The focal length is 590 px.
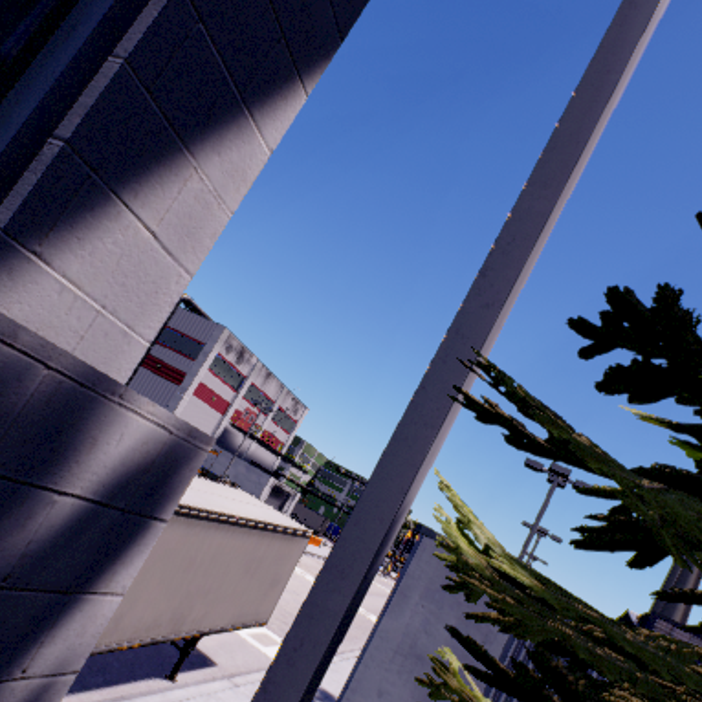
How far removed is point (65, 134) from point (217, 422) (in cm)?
6083

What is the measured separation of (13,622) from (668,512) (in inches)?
53.9

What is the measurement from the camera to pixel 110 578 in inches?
54.3

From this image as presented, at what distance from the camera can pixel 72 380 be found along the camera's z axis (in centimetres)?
108

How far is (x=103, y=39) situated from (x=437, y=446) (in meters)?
1.94

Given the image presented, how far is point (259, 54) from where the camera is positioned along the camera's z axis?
4.90 feet

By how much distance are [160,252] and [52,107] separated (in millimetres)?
393

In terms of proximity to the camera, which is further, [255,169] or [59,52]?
[255,169]

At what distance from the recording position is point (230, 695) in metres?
12.9

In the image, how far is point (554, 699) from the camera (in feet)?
2.54

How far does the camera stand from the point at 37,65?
115 centimetres

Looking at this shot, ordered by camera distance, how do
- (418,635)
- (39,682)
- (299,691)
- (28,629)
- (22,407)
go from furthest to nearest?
(418,635), (299,691), (39,682), (28,629), (22,407)

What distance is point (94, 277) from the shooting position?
50.5 inches

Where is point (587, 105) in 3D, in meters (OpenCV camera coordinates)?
(1.14, -1.18, 2.99)

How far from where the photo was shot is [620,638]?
1.75 m

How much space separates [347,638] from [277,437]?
45.4 m

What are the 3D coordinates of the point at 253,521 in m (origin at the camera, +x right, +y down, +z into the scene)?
(-2.23, 3.91, 13.00)

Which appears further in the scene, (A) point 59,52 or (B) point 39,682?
(B) point 39,682

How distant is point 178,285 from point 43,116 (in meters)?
0.51

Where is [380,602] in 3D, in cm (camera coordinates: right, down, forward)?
(262, 2376, 5394)

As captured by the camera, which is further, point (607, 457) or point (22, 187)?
point (607, 457)

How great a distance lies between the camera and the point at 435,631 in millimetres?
4544

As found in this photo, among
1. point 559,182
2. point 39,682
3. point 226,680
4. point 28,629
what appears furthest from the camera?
point 226,680
